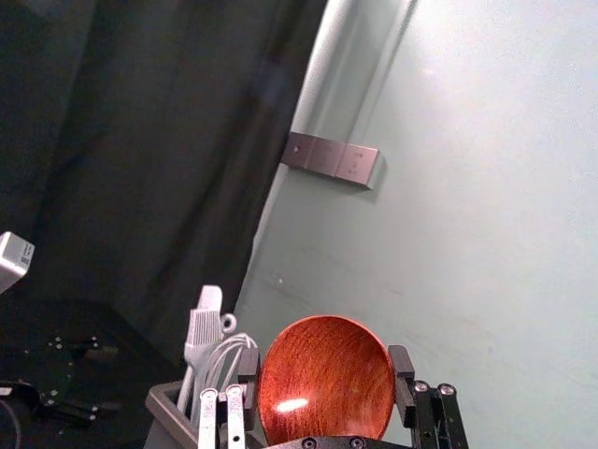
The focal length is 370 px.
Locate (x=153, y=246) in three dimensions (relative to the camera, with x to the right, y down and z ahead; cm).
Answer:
(-34.1, 5.0, 86.7)

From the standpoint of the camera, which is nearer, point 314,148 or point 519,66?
point 519,66

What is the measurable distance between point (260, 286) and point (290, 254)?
12.3 cm

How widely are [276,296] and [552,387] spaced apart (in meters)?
0.595

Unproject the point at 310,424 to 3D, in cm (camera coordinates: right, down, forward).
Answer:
(0.6, 8.8, 16.1)

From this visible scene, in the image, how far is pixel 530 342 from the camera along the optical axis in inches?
25.23

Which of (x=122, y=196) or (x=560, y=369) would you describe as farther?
(x=122, y=196)

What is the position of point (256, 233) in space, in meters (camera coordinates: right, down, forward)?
(-0.111, 0.022, 0.987)

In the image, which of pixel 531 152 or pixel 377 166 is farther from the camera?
pixel 377 166

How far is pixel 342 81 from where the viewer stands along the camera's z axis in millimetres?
947

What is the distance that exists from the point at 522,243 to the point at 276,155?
59.2cm

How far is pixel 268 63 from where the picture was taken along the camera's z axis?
907 millimetres

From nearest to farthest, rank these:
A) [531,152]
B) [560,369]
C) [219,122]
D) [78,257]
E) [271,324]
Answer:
[560,369] → [531,152] → [78,257] → [219,122] → [271,324]

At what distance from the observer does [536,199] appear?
0.671 m

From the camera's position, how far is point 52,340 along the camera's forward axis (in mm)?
402

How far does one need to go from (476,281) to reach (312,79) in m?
0.644

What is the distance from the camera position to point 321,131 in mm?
957

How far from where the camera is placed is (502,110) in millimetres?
729

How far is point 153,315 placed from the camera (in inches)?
36.02

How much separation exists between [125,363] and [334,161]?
1.976ft

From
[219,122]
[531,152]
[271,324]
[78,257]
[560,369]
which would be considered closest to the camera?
[560,369]

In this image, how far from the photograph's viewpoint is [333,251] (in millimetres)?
880

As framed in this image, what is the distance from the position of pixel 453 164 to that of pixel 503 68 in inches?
8.38
